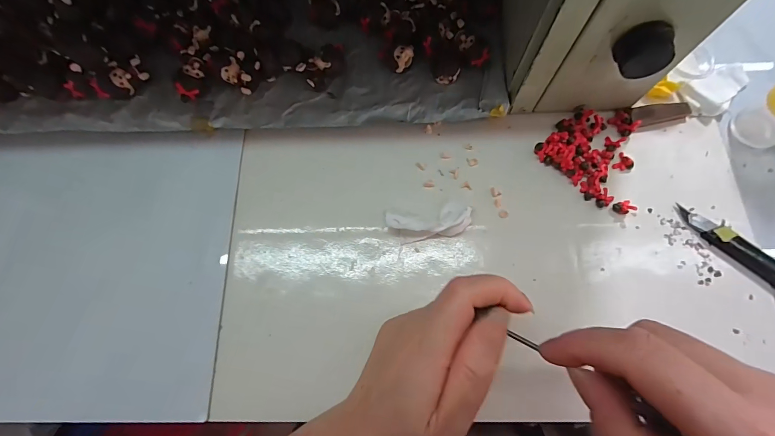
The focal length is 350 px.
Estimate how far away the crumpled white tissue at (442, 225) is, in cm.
26.9
